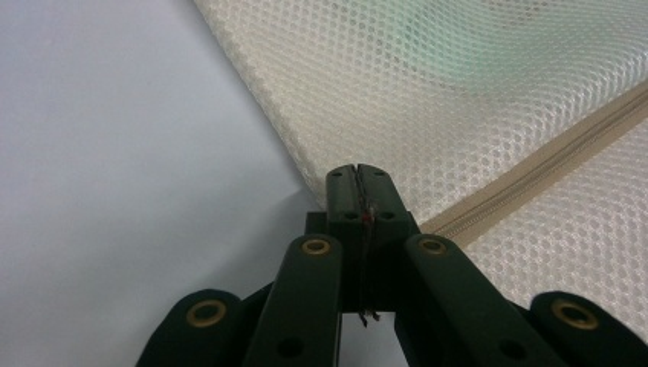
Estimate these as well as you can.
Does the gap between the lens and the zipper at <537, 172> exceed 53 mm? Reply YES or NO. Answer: YES.
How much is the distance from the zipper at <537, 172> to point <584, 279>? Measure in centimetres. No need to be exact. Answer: About 4 cm.
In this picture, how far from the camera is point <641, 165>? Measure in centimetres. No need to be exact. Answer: About 13 cm.
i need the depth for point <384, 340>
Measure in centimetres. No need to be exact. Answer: About 10 cm.
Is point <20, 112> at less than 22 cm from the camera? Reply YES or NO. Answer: YES.
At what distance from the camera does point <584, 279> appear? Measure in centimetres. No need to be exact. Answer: About 10 cm.
